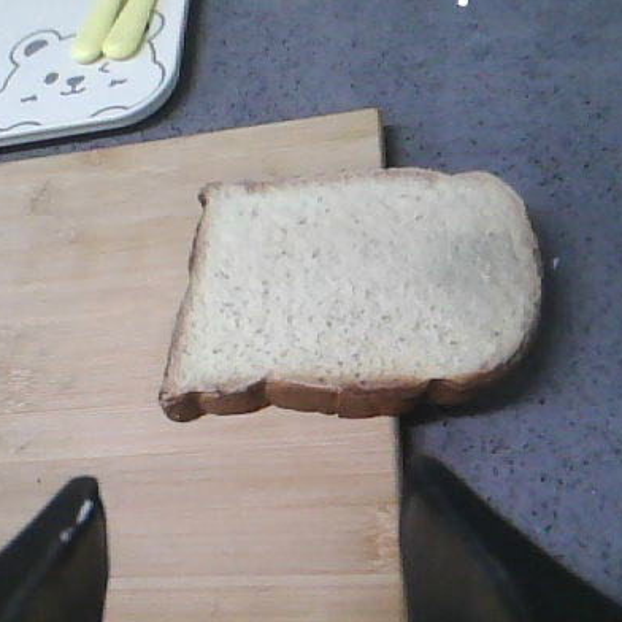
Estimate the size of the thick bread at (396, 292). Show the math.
Physical size: about 13.4 cm
Opposite edges: (184, 296), (540, 290)
Size in the image = sqrt((540 - 184)^2 + (296 - 290)^2) = 356 px
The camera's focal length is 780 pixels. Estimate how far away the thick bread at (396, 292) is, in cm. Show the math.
Depth = focal length * physical size / size in the image = 780 * 13.4 / 356 = 29.4 cm
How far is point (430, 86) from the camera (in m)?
0.40
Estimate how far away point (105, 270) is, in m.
0.36
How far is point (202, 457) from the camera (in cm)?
29.3
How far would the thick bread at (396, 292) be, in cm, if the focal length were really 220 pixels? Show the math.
Depth = focal length * physical size / size in the image = 220 * 13.4 / 356 = 8.3 cm
